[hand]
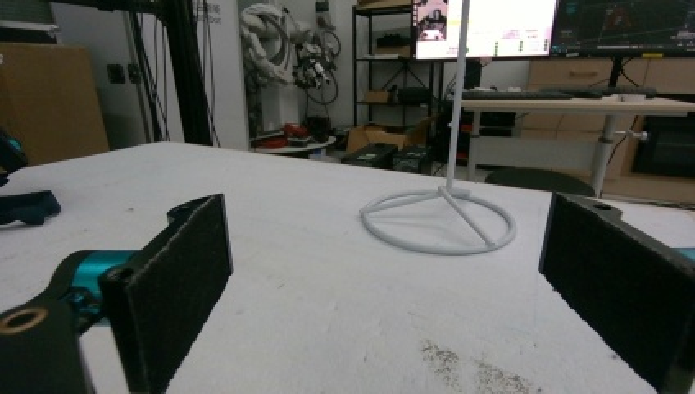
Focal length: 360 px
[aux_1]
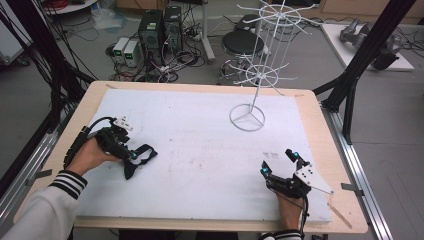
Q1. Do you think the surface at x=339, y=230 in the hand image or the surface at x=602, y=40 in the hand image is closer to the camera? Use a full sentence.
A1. Between the surface at x=339, y=230 in the hand image and the surface at x=602, y=40 in the hand image, the one that comes first in depth is the surface at x=339, y=230 in the hand image.

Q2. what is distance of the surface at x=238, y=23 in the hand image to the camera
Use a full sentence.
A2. The camera sees the surface at x=238, y=23 in the hand image at a depth of 222.8 cm.

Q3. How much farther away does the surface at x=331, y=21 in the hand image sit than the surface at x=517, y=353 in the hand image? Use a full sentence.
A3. The range offset of the surface at x=331, y=21 in the hand image beyond the surface at x=517, y=353 in the hand image is 290.7 cm.

